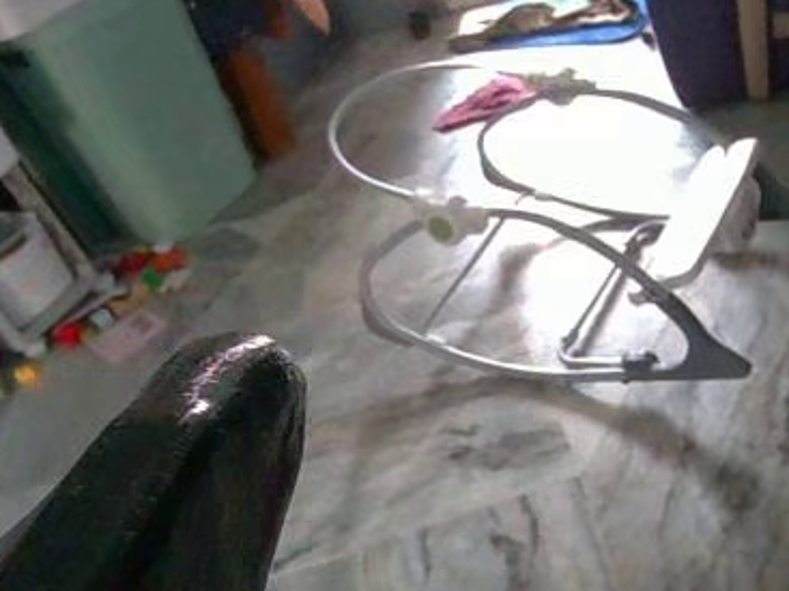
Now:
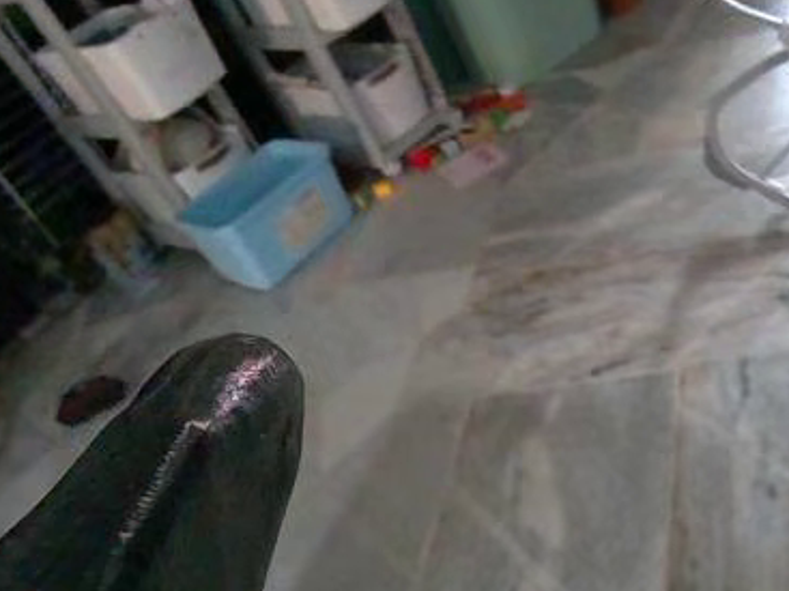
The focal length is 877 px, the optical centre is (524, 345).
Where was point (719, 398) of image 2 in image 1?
[402, 579]
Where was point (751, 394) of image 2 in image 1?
[433, 569]
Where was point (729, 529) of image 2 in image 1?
out of view
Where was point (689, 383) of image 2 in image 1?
[372, 565]
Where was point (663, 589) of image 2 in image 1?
out of view
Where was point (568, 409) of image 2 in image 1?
out of view
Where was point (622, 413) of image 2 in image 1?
out of view
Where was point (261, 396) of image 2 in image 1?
on the gripper
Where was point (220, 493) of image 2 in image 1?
on the gripper
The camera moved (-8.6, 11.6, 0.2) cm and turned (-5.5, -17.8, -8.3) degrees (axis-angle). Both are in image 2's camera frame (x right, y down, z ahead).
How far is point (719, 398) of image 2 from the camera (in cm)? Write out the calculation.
Same point in image 1: (402, 579)
Lens distortion: small
Corrected for the turn = (402, 579) rotated by (5.5, 17.8, 8.3) degrees = (650, 491)
Parallax in y = 491 - 398 = 93 px
Pixels from centre = 491 - 345 = 146 px
Depth = (focal length * move down - pixels from centre * move ahead) / parallax = (877 * 11.6 - 146 * 0.2) / 93 = (10173.2 - 29.2) / 93 = 10144 / 93 = 109.1 cm
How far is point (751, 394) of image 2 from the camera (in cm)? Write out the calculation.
Same point in image 1: (433, 569)
Lens distortion: small
Corrected for the turn = (433, 569) rotated by (5.5, 17.8, 8.3) degrees = (681, 487)
Parallax in y = 487 - 394 = 93 px
Pixels from centre = 487 - 345 = 142 px
Depth = (focal length * move down - pixels from centre * move ahead) / parallax = (877 * 11.6 - 142 * 0.2) / 93 = (10173.2 - 28.4) / 93 = 10144.8 / 93 = 109.1 cm
